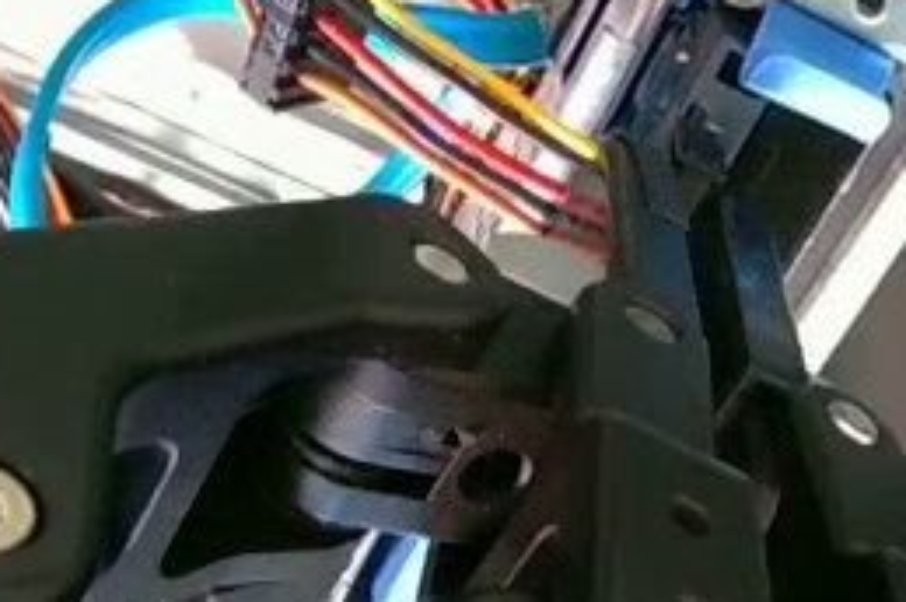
(1) How long is the blue rail at x=813, y=68? Tell me briefly.
Solution: Approximately 1.7 centimeters.
(2) Looking at this photo, what's the depth of the blue rail at x=813, y=68? Tell me briefly.
Solution: 14.9 centimeters.
